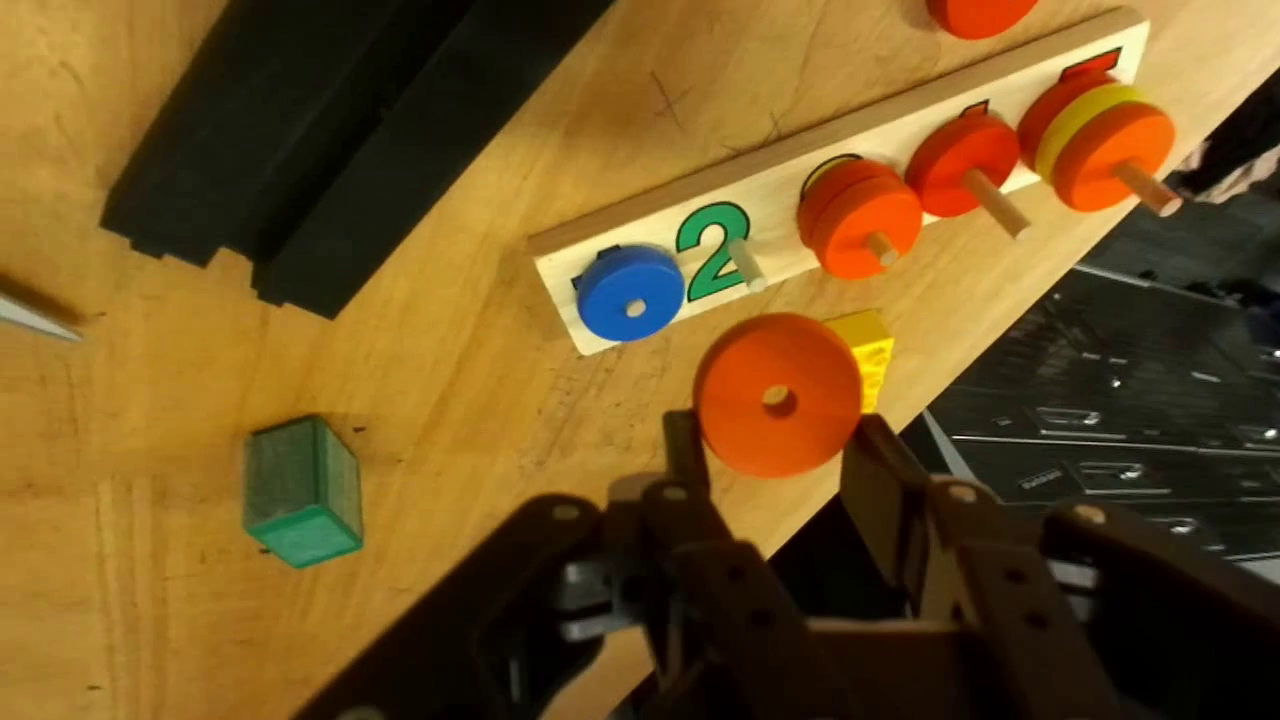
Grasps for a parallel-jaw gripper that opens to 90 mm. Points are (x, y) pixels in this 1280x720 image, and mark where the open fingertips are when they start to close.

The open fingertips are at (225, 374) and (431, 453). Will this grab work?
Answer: No

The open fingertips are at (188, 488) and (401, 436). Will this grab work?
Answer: Yes

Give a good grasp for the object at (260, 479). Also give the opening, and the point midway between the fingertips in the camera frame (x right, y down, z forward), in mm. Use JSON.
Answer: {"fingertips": [[239, 490], [371, 451]], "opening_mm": 51, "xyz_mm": [-129, 41, 281]}

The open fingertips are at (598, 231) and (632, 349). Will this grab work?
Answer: Yes

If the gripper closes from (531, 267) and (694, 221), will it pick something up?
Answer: No

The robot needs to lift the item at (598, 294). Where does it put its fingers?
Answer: [[554, 319], [702, 267]]

